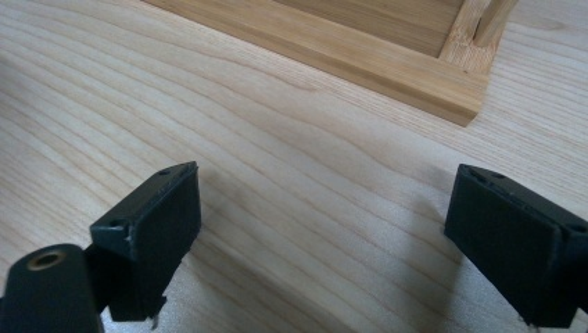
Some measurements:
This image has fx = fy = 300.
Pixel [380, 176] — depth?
approximately 11.0 centimeters
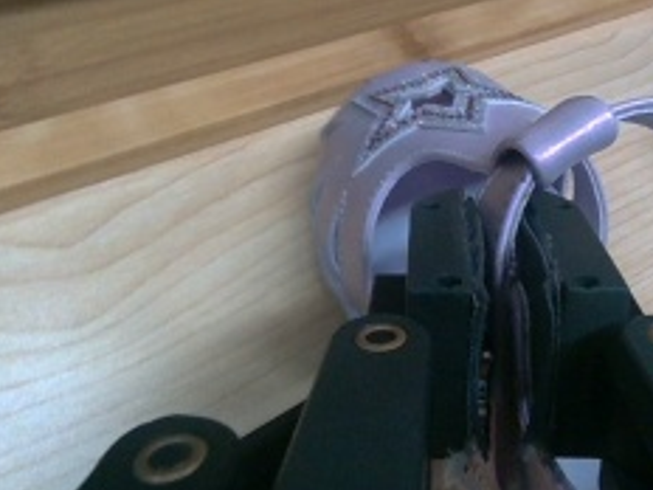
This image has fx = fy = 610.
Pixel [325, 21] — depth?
approximately 23.1 centimeters
